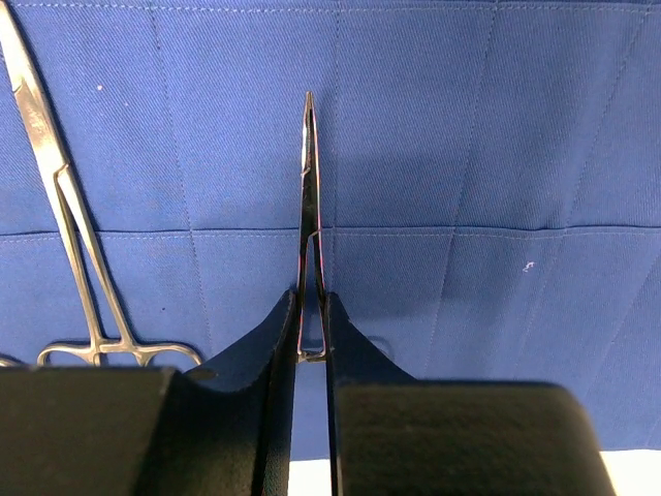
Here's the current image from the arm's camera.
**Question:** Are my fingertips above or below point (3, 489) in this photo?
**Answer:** The fingertips appear above point (3, 489) in the photo.

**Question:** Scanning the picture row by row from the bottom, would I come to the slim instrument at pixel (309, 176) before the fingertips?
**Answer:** No.

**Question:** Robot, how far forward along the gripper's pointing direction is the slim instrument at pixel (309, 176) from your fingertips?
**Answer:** 0.7 in along the approach axis.

